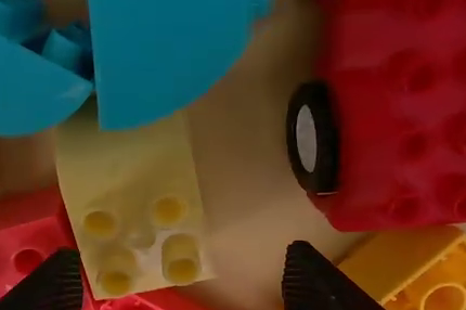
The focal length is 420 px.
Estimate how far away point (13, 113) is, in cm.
8.1
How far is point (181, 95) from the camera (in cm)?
8.2
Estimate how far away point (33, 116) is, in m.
0.081
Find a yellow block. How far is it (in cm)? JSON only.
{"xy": [128, 181], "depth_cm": 10.0}
